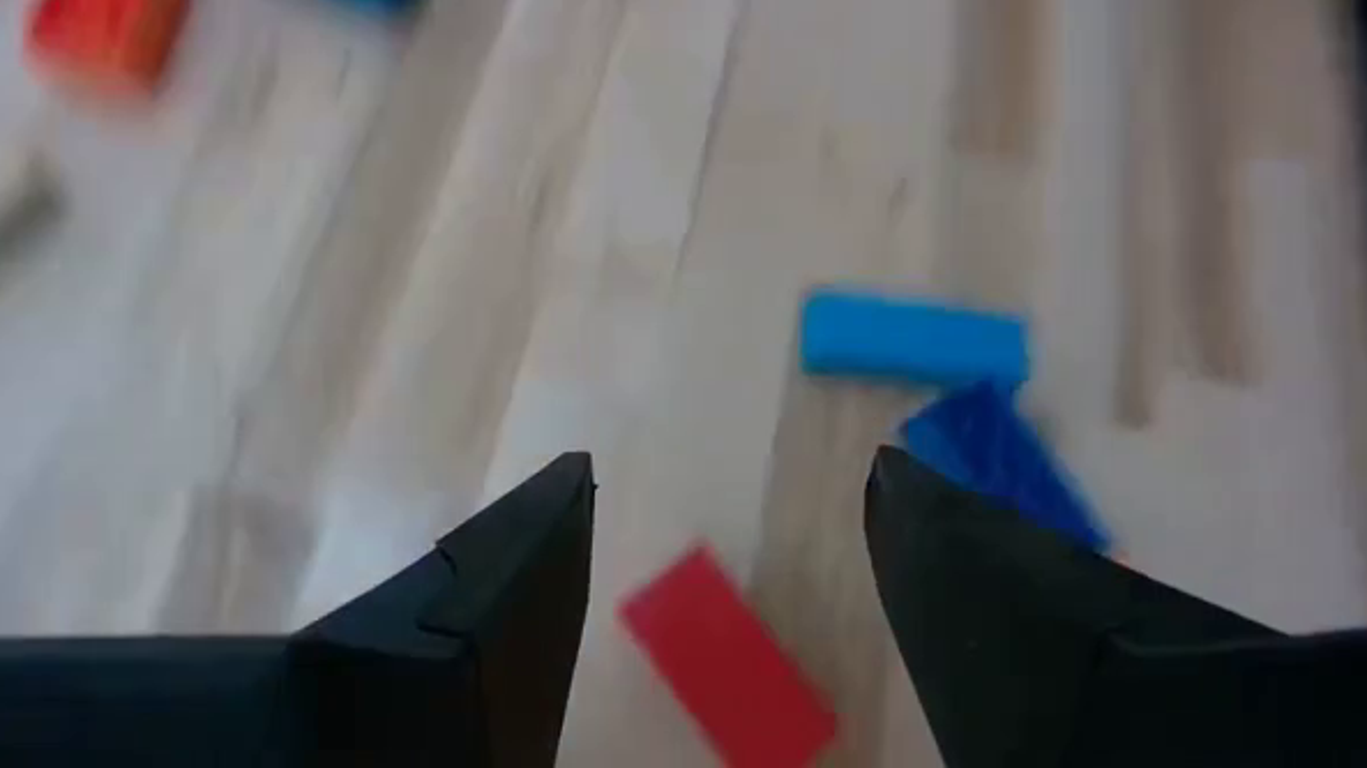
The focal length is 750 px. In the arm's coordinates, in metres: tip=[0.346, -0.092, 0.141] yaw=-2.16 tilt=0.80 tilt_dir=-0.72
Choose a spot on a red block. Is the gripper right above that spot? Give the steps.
Red block: at (729, 665)
Going straight down, the gripper lands at: (647, 591)
Gap right in the picture ~ 0.022 m
Gap up in the picture ~ -0.018 m
Picture right, in the arm's axes = (cos(yaw), sin(yaw)) = (cos(-2.16), sin(-2.16)) = (-0.556, -0.831)
Picture up, in the arm's axes = (-sin(yaw), cos(yaw)) = (0.831, -0.556)
Move = gap right * picture right + gap up * picture up = 0.022 * (-0.556, -0.831) + (-0.018) * (0.831, -0.556) = (-0.027, -0.008) m
Target = tip + move = (0.346, -0.092) + (-0.027, -0.008) = (0.319, -0.100) m
Length of the move = sqrt((-0.027)**2 + (-0.008)**2) = 0.028 m
Lined up (within 0.02 m)? 0.028 >= 0.02, so no
